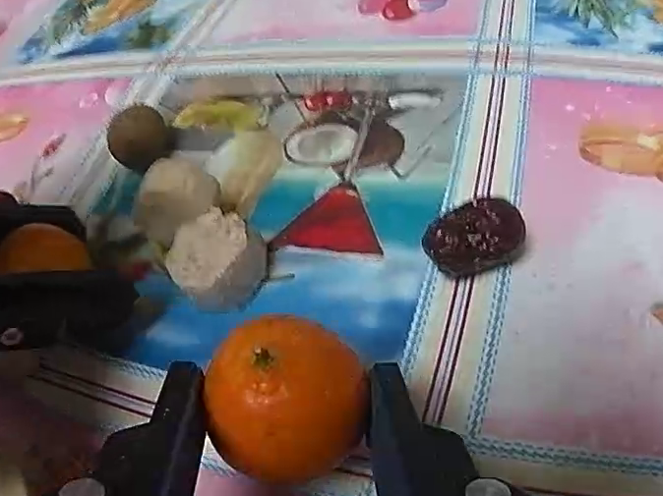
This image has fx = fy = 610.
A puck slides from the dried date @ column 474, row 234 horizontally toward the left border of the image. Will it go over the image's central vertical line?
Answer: yes
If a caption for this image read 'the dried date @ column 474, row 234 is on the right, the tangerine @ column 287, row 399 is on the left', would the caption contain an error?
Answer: no
